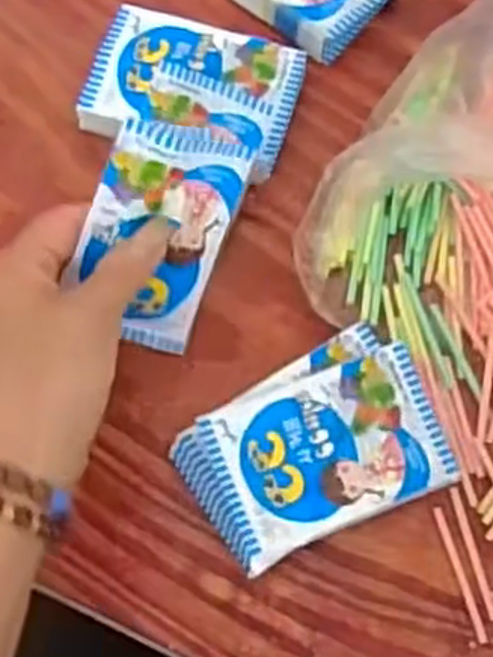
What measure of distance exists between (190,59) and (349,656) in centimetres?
30.4

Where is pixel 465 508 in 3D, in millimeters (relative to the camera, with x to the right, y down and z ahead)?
(102, 84, 447)

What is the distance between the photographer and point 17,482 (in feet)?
1.157

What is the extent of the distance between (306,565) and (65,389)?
146 millimetres

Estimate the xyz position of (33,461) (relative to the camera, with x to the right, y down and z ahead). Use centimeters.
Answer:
(-7.8, 4.9, 35.8)

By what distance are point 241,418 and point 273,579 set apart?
0.075 metres

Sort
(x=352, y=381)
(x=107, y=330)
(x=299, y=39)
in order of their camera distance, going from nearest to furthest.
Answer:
(x=107, y=330) < (x=352, y=381) < (x=299, y=39)

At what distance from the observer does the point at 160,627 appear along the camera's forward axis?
43.7 cm

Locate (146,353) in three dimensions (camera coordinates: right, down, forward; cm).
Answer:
(-4.8, 1.2, 46.7)

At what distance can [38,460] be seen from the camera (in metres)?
0.359

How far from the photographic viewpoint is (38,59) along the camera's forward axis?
54.0cm

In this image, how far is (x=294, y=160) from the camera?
20.01 inches

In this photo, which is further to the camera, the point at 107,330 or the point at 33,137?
the point at 33,137

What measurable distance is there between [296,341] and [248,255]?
0.163 feet

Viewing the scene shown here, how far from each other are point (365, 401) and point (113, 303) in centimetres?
12.8

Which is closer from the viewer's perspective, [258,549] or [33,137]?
[258,549]

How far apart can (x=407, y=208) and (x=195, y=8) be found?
6.85 inches

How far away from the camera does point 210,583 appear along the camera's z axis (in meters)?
0.443

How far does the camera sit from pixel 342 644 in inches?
16.98

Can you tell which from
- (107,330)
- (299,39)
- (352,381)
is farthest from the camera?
(299,39)

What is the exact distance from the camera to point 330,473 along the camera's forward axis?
0.438m

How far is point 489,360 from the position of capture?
1.514 feet

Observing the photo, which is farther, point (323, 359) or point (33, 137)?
point (33, 137)
